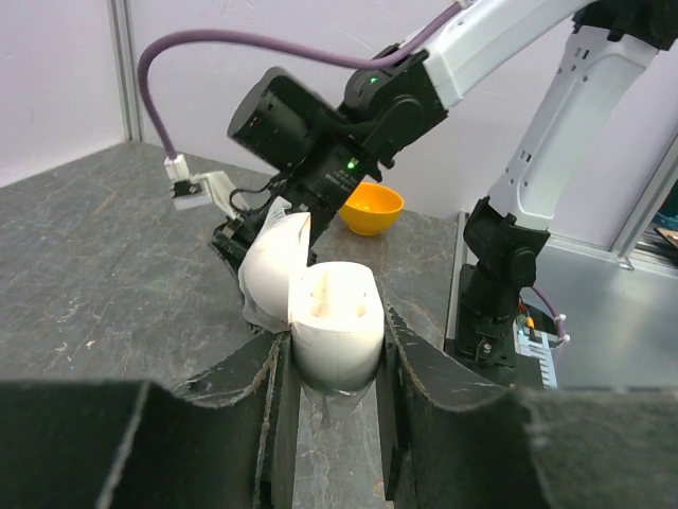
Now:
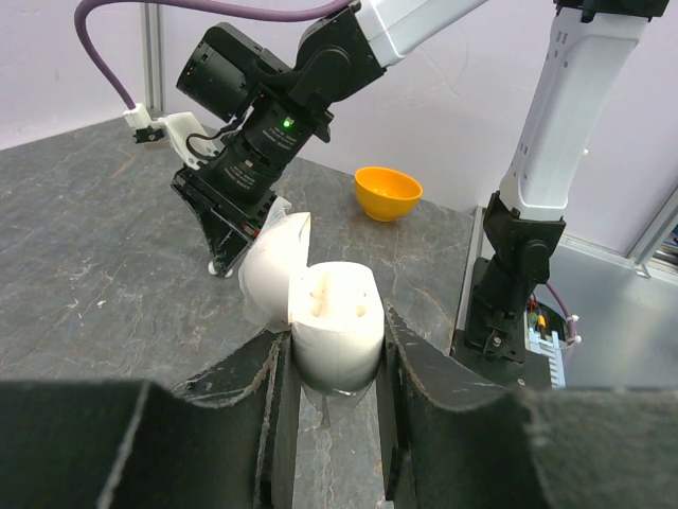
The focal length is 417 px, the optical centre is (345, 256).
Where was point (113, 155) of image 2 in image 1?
[94, 191]
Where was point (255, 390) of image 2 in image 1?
on the gripper
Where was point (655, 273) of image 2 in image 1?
[638, 264]
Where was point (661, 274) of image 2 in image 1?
[644, 264]
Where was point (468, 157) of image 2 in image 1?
[447, 165]
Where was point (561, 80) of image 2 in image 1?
moved
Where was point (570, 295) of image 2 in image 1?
[556, 294]
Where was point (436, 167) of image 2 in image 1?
[417, 176]
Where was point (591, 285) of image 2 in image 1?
[577, 282]
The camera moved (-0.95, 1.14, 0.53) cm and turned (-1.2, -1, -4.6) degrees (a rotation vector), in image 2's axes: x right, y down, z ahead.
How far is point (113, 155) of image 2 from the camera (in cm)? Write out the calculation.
Same point in image 1: (94, 191)
Lens distortion: small
With the camera's turn undone = (94, 191) rotated by (1.2, 1, 4.6) degrees = (109, 163)
Disparity in y = 163 - 155 = 8 px, too small to triangulate
Depth ≈ 67.3 cm
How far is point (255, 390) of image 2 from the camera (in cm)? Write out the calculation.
Same point in image 1: it moves with the camera, so can't triangulate
Depth ≈ 7.2 cm
